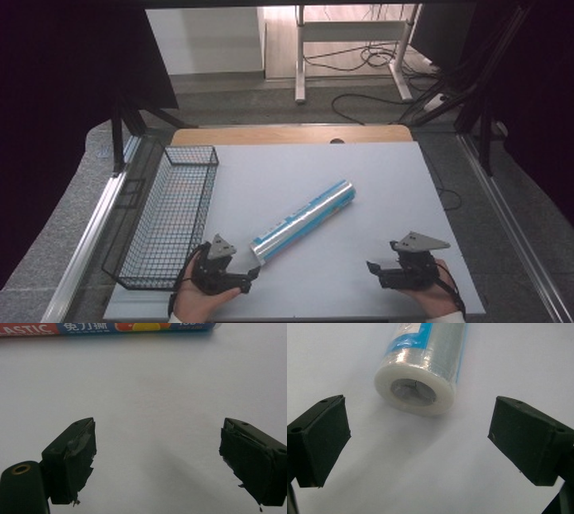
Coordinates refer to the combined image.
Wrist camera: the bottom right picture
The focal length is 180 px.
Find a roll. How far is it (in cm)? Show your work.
Position in the image: (415, 385)
Edges: (383, 359), (458, 371)
Span in the image = √((458 − 383)² + (371 − 359)²) = 76 px
Physical span ≈ 5.1 cm
Distance = focal length × physical span / span in the image = 180 × 5.1 / 76 = 12.1 cm
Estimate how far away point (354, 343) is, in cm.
18.1
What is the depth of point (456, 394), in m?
0.172
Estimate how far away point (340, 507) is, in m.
0.125
